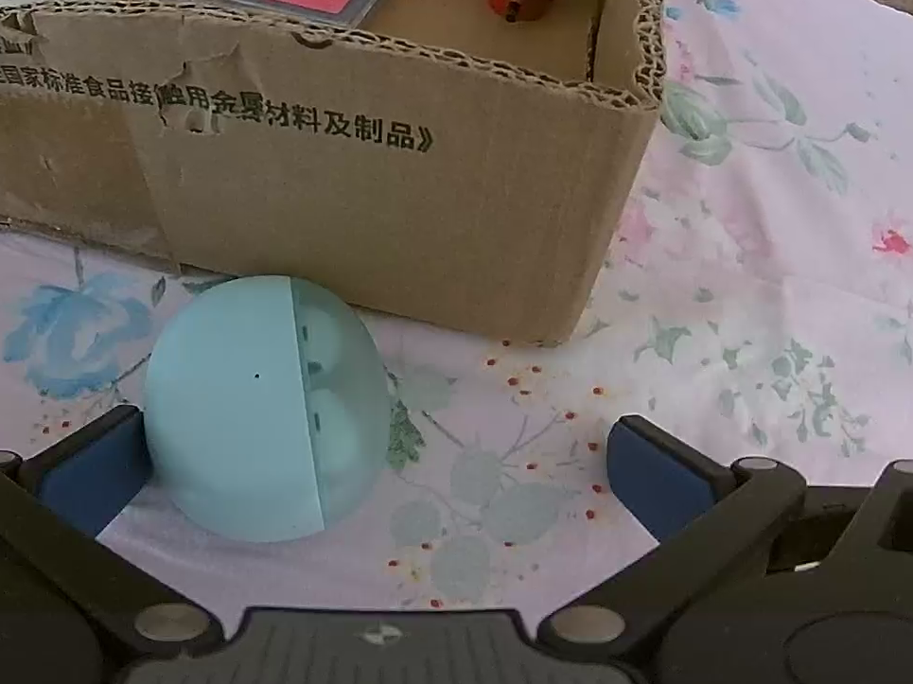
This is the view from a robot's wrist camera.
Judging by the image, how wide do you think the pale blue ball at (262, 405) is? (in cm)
About 5 centimetres, judging by the image.

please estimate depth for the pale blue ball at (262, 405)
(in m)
I'd estimate 0.12 metres.

